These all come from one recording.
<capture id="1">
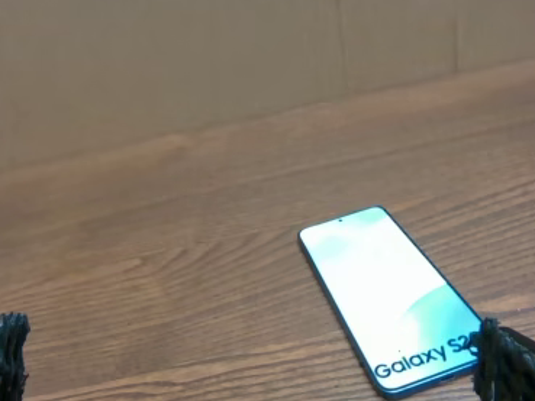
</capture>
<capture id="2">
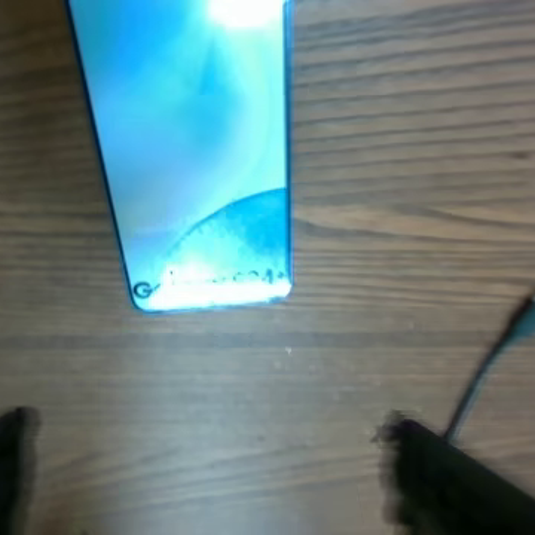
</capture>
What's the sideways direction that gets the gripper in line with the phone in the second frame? Left
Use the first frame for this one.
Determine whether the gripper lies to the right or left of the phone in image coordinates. Left
